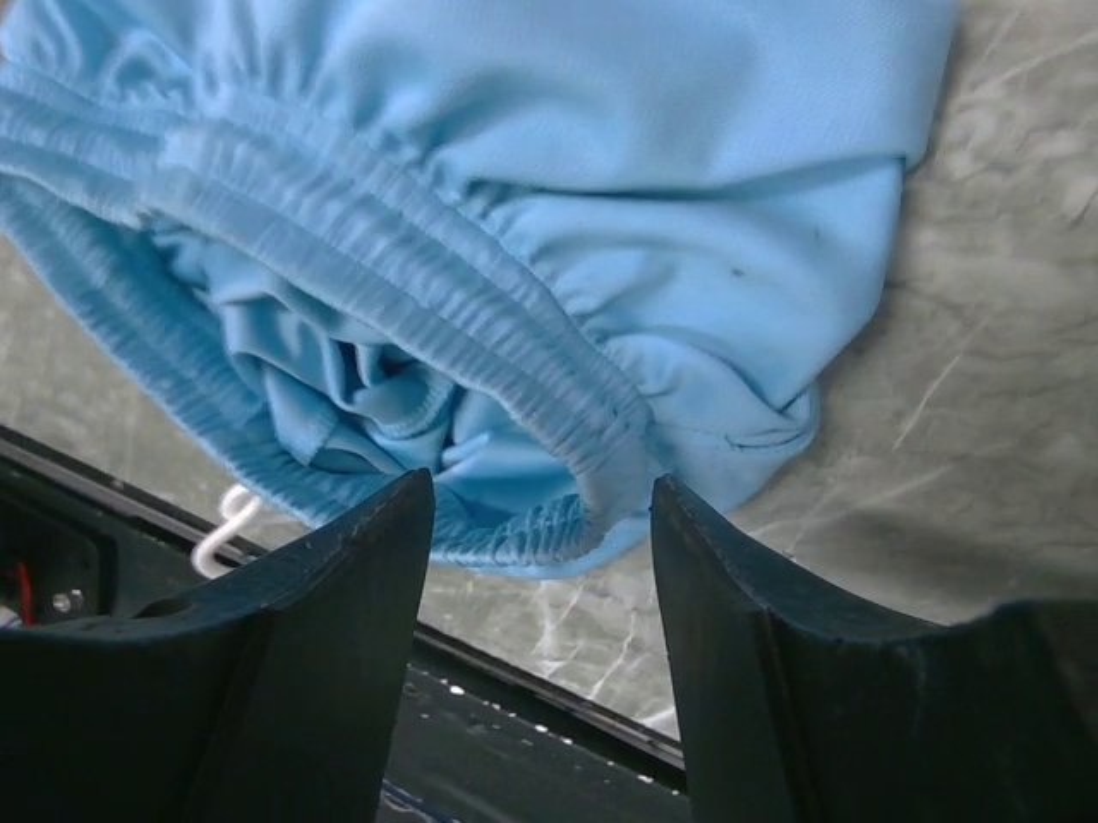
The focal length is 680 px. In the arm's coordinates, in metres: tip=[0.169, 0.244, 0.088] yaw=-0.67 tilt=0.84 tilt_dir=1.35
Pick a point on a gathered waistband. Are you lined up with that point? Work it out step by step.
Gathered waistband: pixel (567, 412)
Spot straight below the gripper: (569, 476)
Offset right in the picture ≈ -0.004 m
Offset up in the picture ≈ 0.015 m
Picture right, in the arm's axes = (cos(yaw), sin(yaw)) = (cos(-0.67), sin(-0.67)) = (0.784, -0.621)
Picture up, in the arm's axes = (-sin(yaw), cos(yaw)) = (0.621, 0.784)
Move = offset right × picture right + offset up × picture up = -0.004 × (0.784, -0.621) + 0.015 × (0.621, 0.784) = (0.006, 0.014) m
Goal = tip + move = (0.169, 0.244) + (0.006, 0.014) = (0.175, 0.258) m
Length of the move = √(0.006² + 0.014²) = 0.015 m
Lined up (within 0.02 m)? 0.015 < 0.02, so yes
